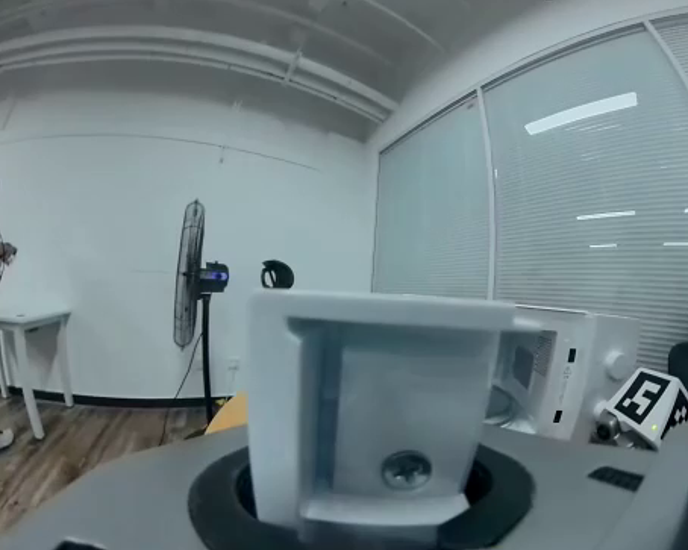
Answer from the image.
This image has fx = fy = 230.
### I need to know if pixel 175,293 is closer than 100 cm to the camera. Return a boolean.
False

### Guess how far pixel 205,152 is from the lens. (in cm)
About 165.7 cm

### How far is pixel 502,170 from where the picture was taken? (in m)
About 1.033 m

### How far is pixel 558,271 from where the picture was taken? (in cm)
About 76.0 cm

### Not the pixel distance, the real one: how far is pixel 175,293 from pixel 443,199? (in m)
About 1.988 m

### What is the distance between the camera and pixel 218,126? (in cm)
About 170.9 cm

